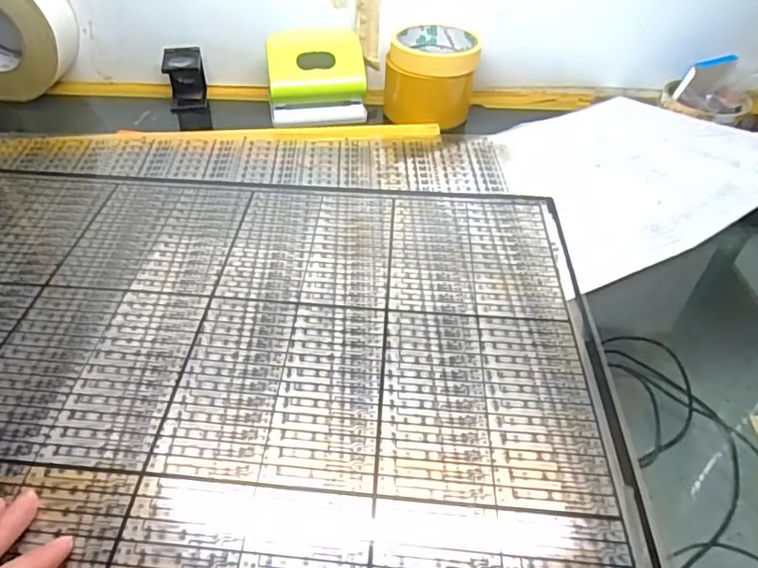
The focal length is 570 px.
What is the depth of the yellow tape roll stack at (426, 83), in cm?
59.5
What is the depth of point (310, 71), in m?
0.56
